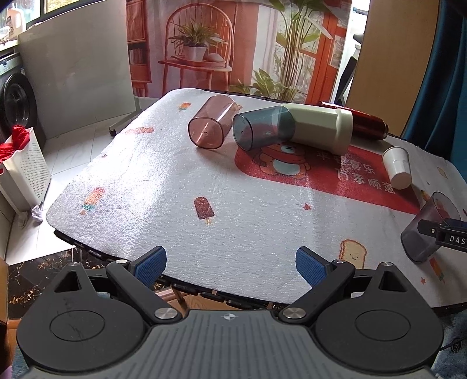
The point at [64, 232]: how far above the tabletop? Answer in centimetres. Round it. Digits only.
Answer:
0
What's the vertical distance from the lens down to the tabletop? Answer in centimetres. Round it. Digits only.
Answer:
21
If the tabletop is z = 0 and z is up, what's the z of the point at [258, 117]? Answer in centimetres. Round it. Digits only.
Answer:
6
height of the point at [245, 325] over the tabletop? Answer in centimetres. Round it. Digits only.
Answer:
15
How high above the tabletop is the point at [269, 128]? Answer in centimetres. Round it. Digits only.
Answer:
4
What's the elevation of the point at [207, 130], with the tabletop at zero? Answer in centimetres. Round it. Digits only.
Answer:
4
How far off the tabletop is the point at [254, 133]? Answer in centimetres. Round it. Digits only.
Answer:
4
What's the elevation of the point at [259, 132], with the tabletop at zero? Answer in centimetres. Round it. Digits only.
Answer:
4
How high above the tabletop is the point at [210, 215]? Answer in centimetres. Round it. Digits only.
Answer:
0
